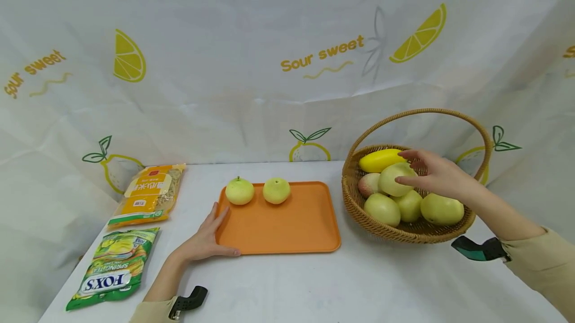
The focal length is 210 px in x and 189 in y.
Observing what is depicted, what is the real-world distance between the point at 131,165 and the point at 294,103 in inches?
22.15

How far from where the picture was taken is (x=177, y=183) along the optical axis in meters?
0.616

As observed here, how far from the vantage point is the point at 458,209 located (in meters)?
0.402

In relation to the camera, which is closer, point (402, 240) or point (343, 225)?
point (402, 240)

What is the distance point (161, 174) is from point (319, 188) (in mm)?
462

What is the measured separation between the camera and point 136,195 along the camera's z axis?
22.36 inches

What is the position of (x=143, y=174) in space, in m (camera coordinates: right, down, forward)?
(-0.413, 0.044, 0.627)

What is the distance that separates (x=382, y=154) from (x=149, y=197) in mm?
632

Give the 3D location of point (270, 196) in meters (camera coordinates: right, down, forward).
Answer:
(-0.028, 0.096, 0.526)

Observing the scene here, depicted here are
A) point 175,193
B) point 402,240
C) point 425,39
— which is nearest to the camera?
point 402,240

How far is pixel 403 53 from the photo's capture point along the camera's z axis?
0.463 m

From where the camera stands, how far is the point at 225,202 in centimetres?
56.2

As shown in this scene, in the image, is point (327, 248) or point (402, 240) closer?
point (402, 240)

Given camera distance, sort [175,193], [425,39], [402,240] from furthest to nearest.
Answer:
[175,193] → [425,39] → [402,240]

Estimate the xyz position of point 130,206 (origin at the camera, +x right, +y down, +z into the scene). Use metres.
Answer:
(-0.391, 0.128, 0.544)

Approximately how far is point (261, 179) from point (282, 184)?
16.2cm

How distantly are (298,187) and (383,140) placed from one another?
0.296m

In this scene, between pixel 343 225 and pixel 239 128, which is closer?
pixel 343 225

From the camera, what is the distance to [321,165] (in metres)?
0.642

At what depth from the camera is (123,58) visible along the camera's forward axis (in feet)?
1.395

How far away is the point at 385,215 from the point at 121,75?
661 millimetres

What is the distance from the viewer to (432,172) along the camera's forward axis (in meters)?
0.344

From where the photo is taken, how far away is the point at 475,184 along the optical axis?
29.9 cm
